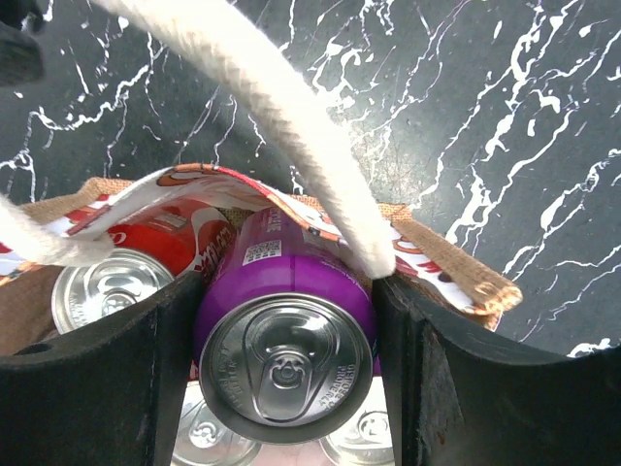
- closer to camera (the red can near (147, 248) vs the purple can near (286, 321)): the purple can
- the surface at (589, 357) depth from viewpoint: 0.041 m
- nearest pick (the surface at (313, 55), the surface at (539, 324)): the surface at (313, 55)
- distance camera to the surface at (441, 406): 0.076 m
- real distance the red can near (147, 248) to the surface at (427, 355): 0.117 m
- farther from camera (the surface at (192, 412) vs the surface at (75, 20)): the surface at (75, 20)
